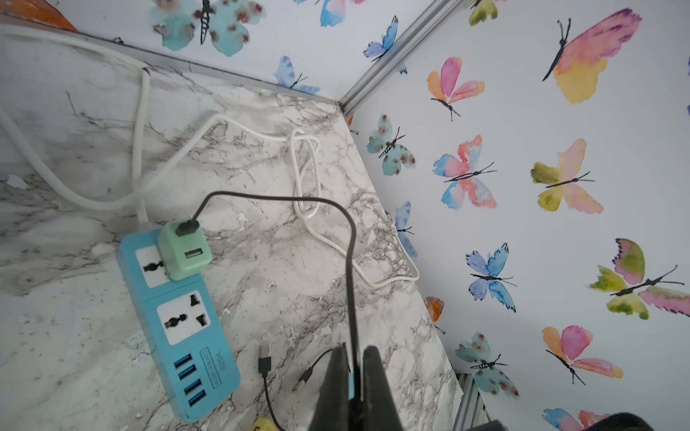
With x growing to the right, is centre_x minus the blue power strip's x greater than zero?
Yes

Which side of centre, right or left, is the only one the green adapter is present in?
Left

